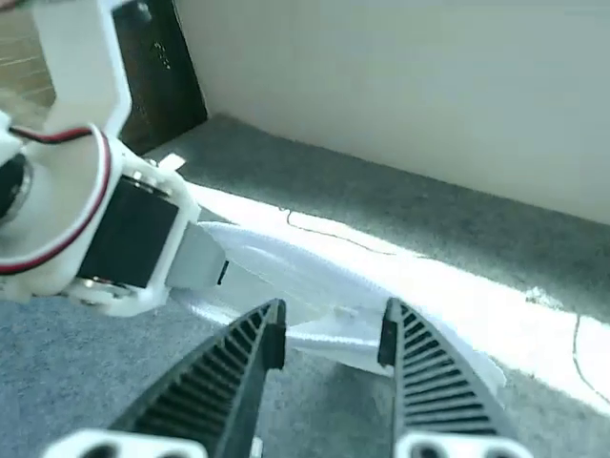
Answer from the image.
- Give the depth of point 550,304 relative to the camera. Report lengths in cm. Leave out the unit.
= 36.7
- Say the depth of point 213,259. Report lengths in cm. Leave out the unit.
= 18.2
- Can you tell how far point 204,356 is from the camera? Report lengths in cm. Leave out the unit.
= 9.8
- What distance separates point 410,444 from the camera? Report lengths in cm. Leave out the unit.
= 7.3
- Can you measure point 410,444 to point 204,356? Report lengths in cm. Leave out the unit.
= 4.9
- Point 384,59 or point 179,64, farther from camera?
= point 179,64
